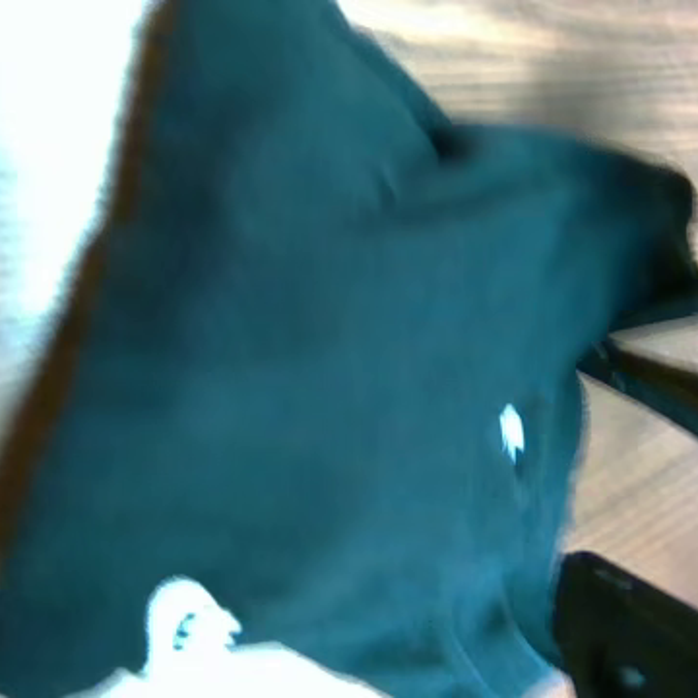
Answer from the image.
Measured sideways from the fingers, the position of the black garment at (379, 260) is 31 millimetres right.
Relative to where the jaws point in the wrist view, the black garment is 19 millimetres up.
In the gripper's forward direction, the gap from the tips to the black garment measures 93 millimetres.
